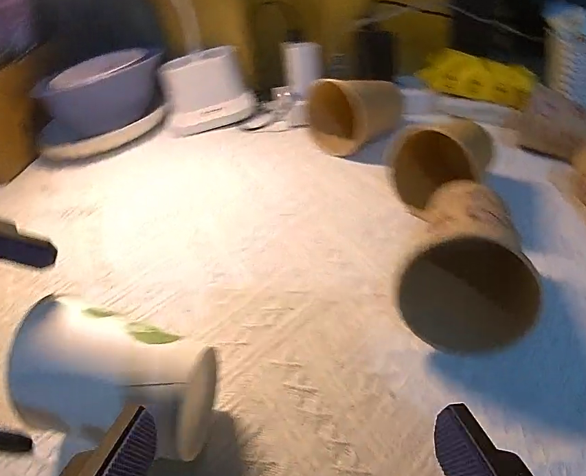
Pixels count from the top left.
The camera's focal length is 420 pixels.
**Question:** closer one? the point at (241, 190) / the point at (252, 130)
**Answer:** the point at (241, 190)

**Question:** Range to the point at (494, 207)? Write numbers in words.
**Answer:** twenty-one centimetres

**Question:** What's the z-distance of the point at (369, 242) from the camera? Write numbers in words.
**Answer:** twenty-eight centimetres

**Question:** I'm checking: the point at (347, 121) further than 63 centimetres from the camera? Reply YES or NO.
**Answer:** NO

